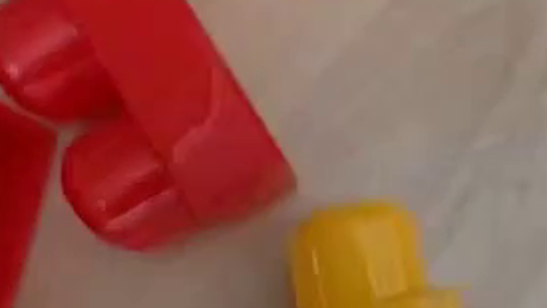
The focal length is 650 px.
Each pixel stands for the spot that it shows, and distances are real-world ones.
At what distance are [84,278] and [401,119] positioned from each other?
0.264 feet

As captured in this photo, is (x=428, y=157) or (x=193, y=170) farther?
(x=428, y=157)

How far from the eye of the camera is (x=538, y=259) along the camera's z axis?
0.14 m

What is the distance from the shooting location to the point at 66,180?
0.13m

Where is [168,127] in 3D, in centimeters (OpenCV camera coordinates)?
(-1.8, -0.4, 12.2)

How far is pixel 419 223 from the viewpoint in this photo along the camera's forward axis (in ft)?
0.48

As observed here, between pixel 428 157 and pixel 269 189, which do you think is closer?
pixel 269 189

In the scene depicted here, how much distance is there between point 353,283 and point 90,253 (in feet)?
0.21

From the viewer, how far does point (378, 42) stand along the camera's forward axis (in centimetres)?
16.0

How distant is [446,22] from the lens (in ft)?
0.53

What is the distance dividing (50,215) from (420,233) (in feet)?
0.27

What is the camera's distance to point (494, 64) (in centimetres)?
15.7

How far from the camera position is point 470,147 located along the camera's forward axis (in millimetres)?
152

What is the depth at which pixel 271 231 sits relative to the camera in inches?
5.84

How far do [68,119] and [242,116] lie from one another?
0.05 metres

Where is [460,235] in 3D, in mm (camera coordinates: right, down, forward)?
(44, 19, 146)

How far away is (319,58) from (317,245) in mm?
55

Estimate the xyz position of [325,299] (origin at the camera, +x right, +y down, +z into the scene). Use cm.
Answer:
(1.0, 2.7, 11.9)

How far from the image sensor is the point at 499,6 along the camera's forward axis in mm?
161

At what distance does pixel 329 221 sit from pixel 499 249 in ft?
0.16

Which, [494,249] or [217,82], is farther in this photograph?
[494,249]
